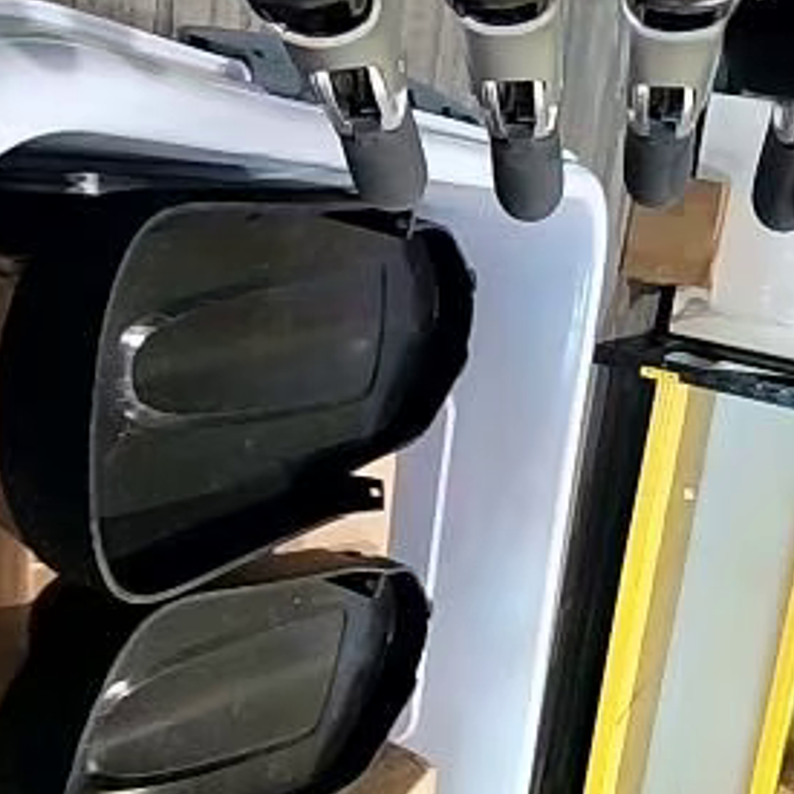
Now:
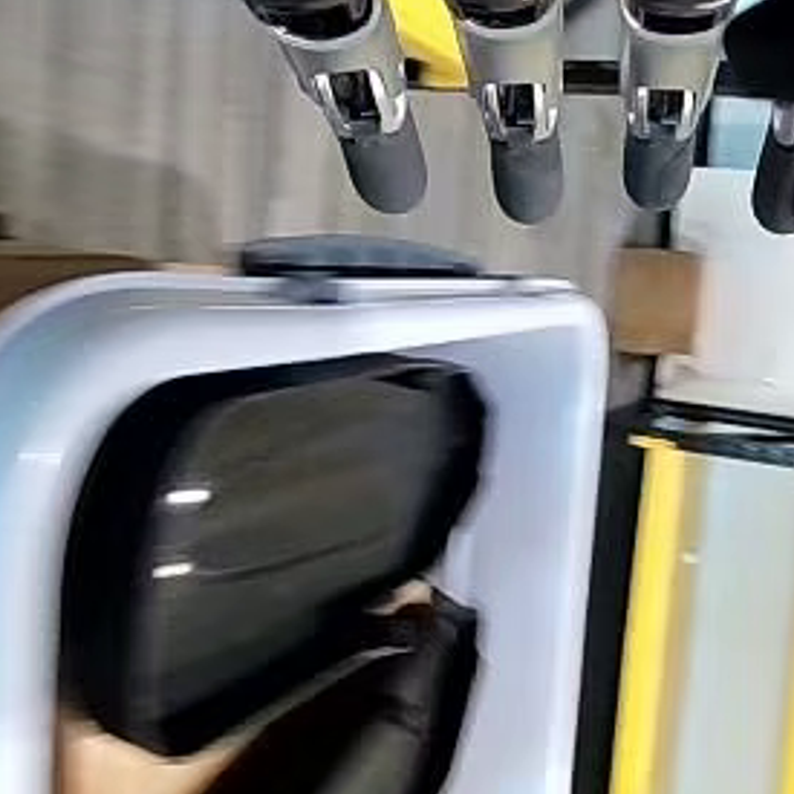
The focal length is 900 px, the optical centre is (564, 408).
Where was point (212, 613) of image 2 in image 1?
[164, 455]
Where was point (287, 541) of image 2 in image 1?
[249, 391]
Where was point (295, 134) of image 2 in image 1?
hidden
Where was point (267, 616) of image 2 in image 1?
[222, 469]
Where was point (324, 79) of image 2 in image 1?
on the gripper
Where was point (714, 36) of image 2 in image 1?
on the gripper
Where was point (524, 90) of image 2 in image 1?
on the gripper
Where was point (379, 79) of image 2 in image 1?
on the gripper
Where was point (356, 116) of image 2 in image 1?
on the gripper
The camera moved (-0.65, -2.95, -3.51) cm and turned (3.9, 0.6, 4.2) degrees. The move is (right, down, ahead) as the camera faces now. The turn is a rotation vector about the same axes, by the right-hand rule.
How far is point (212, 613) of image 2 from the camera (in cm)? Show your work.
Match in image 1: (164, 455)
Lens distortion: small
Without the rotation = (164, 455) rotated by (-3.9, -0.6, -4.2) degrees = (157, 547)
Shift in y = 547 − 613 = -66 px
Pixels from centre = 547 − 408 = 139 px
Depth = (focal length × move down − pixels from centre × move ahead) ÷ shift = (900 × (-2.95) − 139 × (-3.51)) ÷ (-66) = (-2655 − (-487.89)) ÷ (-66) = -2167.11 ÷ (-66) = 32.8 cm
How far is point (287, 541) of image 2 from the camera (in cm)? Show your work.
Match in image 1: (249, 391)
Lens distortion: small
Without the rotation = (249, 391) rotated by (-3.9, -0.6, -4.2) degrees = (240, 476)
Shift in y = 476 − 541 = -65 px
Pixels from centre = 476 − 408 = 68 px
Depth = (focal length × move down − pixels from centre × move ahead) ÷ shift = (900 × (-2.95) − 68 × (-3.51)) ÷ (-65) = (-2655 − (-238.68)) ÷ (-65) = -2416.32 ÷ (-65) = 37.2 cm
